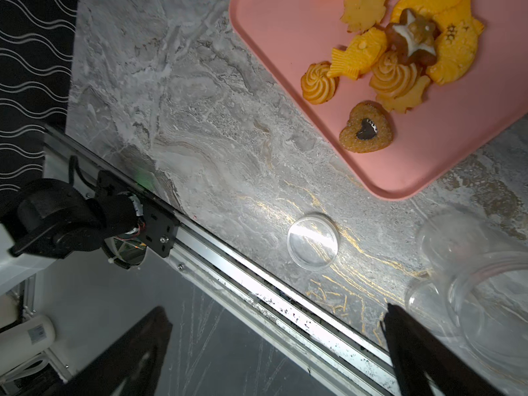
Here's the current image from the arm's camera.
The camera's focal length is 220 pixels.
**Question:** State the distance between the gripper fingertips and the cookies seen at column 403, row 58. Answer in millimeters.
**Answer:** The Euclidean distance from the gripper fingertips to the cookies seen at column 403, row 58 is 211 mm.

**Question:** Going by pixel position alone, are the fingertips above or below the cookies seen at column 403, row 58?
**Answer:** The fingertips appear below the cookies seen at column 403, row 58 in the image.

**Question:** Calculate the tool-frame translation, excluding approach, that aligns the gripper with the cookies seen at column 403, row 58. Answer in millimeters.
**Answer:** Aligning the claw with the cookies seen at column 403, row 58 in the tool frame takes 104 mm right and 100 mm up.

